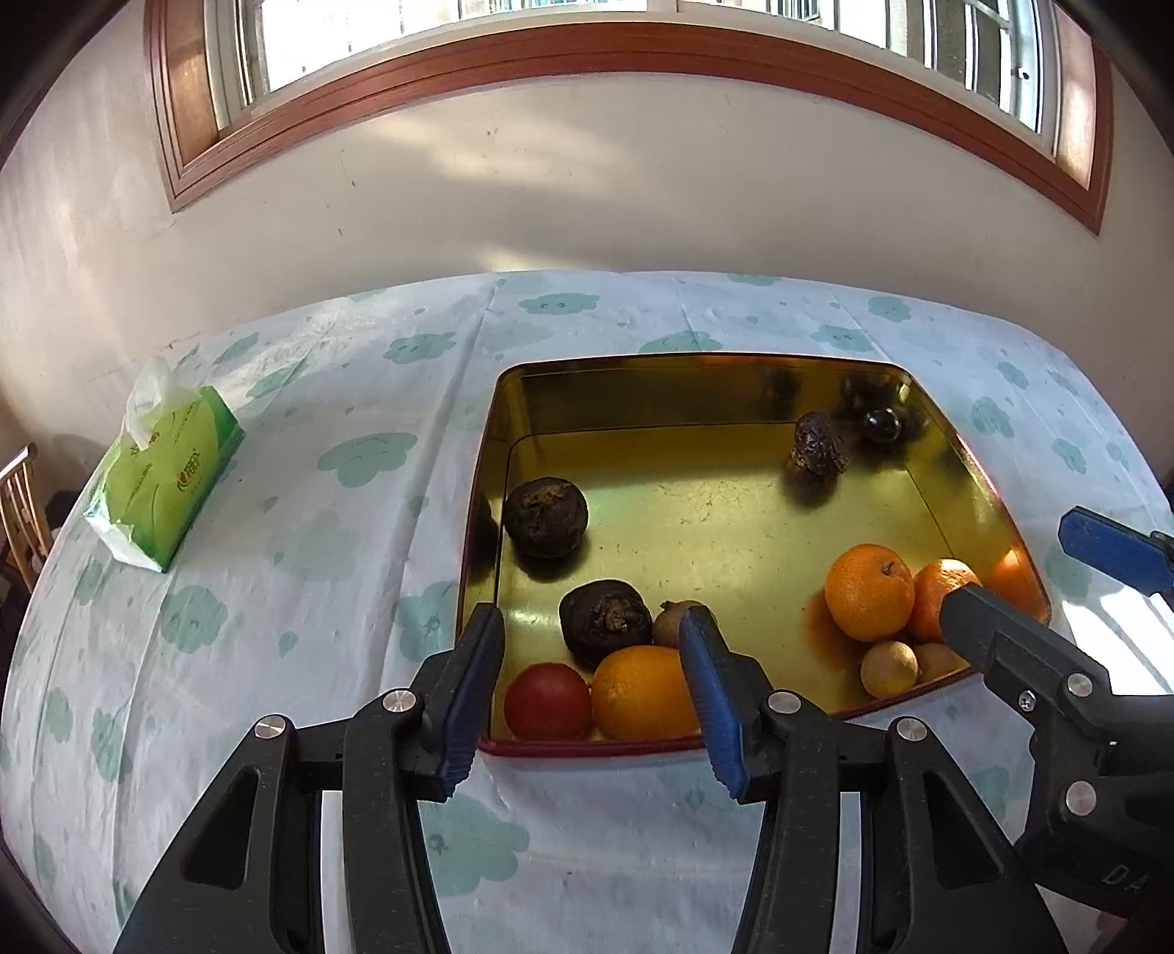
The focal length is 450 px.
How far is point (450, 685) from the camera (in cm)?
8.1
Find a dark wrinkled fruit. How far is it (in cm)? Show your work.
Position in the image: (604, 623)
Edge pixels: (563, 638), (643, 602)
Size in pixels = sqrt((643 - 563)^2 + (638 - 602)^2) = 88 px
Physical size ≈ 3.3 cm
Distance from the camera = focal length * physical size / size in pixels = 450 * 3.3 / 88 = 16.9 cm
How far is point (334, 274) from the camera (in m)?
0.519
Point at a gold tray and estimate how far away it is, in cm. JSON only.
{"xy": [705, 383], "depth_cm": 23.3}
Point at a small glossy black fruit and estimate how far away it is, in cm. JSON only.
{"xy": [880, 424], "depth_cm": 22.9}
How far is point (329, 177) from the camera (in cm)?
40.9
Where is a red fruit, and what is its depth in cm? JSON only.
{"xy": [548, 700], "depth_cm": 13.5}
